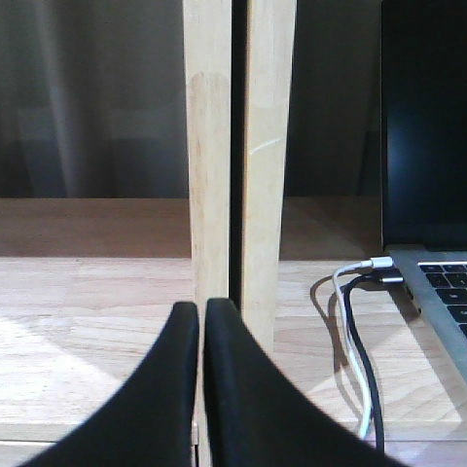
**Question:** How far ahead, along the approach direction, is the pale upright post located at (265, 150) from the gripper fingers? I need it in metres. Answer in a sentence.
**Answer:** In the pointing direction, the distance still to close between the jaws and the pale upright post located at (265, 150) is 0.10 m.

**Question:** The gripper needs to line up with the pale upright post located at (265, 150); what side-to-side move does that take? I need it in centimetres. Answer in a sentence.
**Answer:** Seen from the wrist camera, the pale upright post located at (265, 150) is offset from the fingertips by 3 cm right.

